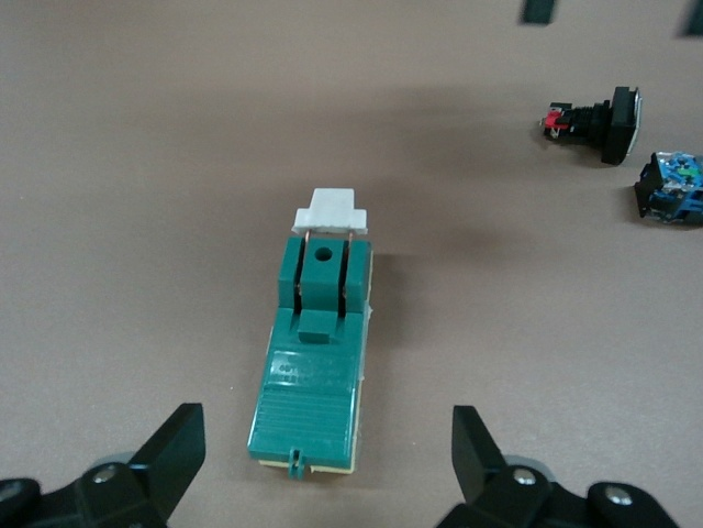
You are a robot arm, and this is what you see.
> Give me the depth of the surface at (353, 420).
roughly 7.1 in
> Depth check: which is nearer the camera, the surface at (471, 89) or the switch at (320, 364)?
the switch at (320, 364)
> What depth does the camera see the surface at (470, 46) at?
roughly 16.3 in
